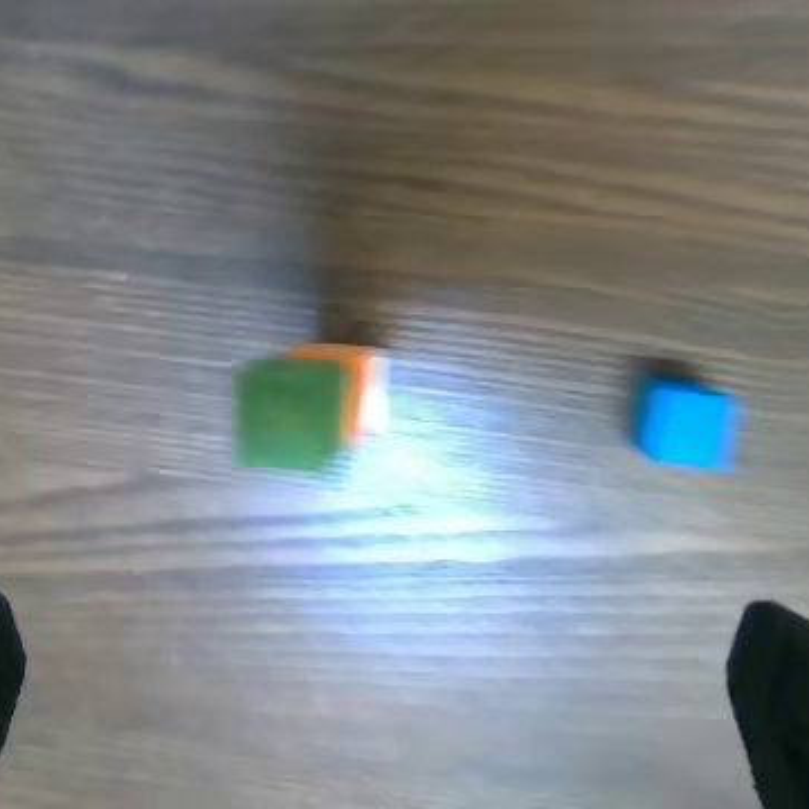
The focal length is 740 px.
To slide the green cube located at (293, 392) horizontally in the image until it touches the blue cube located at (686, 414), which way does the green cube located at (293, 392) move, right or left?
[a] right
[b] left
a
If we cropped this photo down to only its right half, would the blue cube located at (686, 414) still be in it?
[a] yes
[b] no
a
